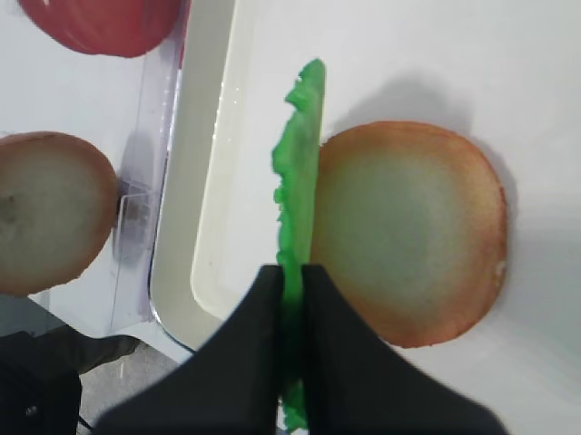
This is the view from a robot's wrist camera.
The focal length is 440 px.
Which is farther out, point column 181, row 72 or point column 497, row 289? point column 181, row 72
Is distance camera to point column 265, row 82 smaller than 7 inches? nope
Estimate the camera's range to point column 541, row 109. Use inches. about 6.8 inches
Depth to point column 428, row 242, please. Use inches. about 7.1 inches
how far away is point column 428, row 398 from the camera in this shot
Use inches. about 2.4 inches
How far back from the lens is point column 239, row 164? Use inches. about 9.8 inches
